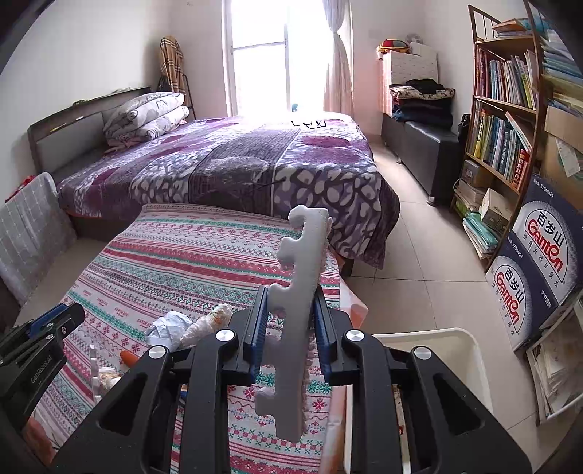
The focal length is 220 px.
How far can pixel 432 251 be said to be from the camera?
0.804 metres

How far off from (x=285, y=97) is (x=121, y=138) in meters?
1.801

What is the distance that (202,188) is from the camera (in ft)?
1.958

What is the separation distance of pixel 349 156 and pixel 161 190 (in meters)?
0.603

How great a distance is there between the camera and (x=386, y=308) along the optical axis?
61.6 centimetres

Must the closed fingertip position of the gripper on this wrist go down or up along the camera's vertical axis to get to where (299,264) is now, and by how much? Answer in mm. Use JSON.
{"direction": "up", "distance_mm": 22}

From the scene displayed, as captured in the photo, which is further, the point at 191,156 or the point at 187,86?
the point at 187,86

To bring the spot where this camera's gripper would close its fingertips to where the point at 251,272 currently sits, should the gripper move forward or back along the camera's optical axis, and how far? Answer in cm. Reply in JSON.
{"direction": "forward", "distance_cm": 26.0}

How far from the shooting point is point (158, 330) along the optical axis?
243 millimetres

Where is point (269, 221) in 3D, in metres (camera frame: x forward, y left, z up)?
(0.531, 0.051, 0.040)

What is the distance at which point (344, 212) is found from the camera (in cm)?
52.8

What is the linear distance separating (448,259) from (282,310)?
36.16 inches

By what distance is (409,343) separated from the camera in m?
0.282

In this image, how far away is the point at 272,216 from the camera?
58.2cm

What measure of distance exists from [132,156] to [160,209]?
0.773 metres

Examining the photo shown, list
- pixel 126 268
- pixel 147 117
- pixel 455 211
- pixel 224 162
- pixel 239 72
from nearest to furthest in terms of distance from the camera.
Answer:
1. pixel 126 268
2. pixel 224 162
3. pixel 455 211
4. pixel 147 117
5. pixel 239 72

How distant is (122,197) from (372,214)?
0.864 m

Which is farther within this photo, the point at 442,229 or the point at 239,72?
the point at 239,72

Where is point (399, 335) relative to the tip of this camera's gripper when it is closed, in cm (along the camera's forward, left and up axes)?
(14.9, -15.6, -10.5)

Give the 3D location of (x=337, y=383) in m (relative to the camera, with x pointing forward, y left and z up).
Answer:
(0.066, -0.016, -0.051)

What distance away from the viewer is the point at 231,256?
16.53 inches

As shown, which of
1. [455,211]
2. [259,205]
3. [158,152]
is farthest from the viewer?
[455,211]

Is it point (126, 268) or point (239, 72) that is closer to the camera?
point (126, 268)

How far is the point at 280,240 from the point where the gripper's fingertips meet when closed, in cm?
34.2

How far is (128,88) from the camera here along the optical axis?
141.0 cm

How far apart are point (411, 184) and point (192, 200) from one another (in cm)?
132.7

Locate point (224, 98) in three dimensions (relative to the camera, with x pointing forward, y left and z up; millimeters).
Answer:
(2238, 808, 1681)
